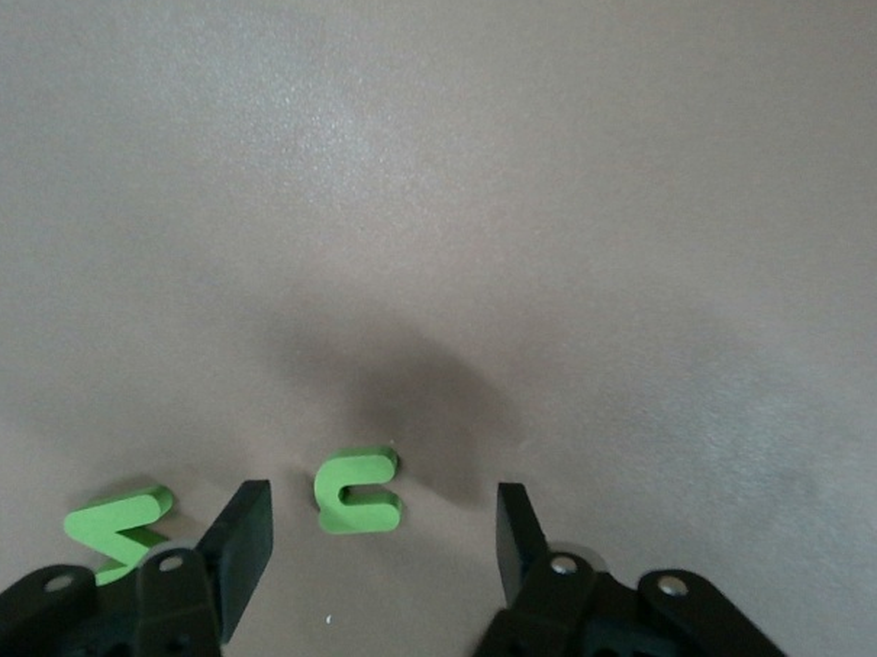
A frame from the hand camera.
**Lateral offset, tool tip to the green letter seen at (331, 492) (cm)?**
left 1.5

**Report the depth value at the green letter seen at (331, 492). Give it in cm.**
16.4

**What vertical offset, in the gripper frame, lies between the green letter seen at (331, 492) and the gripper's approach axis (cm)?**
up 1.0

